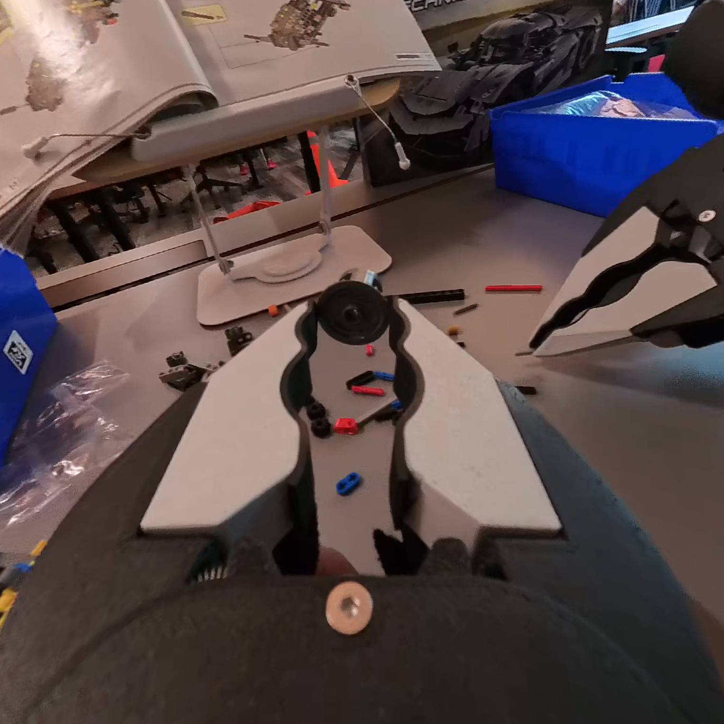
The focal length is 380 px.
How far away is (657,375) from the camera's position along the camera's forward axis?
0.251m

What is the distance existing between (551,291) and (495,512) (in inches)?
12.69

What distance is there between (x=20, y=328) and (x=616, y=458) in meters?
0.513

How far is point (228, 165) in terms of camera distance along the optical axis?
4.673 m

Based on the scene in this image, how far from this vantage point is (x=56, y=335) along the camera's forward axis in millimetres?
438

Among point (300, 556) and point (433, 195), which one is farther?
point (433, 195)

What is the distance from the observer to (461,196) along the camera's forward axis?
0.555m

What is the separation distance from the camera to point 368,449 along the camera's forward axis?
244 millimetres

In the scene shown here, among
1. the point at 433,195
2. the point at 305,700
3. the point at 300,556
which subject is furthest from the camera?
the point at 433,195

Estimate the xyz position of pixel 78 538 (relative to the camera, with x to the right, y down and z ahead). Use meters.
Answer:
(-0.045, 0.028, 0.061)

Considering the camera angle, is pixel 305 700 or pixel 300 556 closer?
pixel 305 700

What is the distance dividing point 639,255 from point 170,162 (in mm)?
351

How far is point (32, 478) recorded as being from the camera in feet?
0.840

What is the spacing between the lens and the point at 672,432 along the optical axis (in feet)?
0.720

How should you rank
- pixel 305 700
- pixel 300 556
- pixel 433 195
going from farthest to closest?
pixel 433 195
pixel 300 556
pixel 305 700

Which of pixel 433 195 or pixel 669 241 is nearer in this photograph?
pixel 669 241

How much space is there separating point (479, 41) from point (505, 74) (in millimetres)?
64

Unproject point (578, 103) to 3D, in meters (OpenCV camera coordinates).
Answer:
(0.288, -0.347, 0.501)

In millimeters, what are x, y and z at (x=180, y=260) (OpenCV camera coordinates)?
(-273, -154, 556)

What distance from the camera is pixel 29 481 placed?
0.841 ft

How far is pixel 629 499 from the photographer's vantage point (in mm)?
196

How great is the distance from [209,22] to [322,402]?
35.8 centimetres

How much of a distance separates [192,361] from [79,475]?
126 mm
